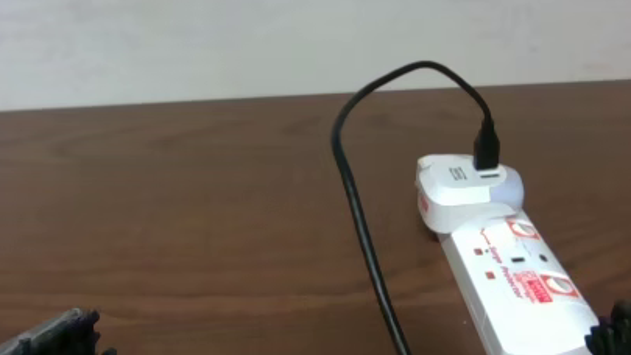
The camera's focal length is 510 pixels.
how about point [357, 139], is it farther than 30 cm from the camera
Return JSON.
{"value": true}
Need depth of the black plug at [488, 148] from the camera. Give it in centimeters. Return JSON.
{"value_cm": 34.4}
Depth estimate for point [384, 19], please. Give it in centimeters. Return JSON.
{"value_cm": 56.2}
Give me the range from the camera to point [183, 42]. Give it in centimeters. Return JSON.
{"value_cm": 56.4}
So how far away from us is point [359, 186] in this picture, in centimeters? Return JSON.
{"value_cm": 44.2}
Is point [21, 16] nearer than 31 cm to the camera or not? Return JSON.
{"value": false}
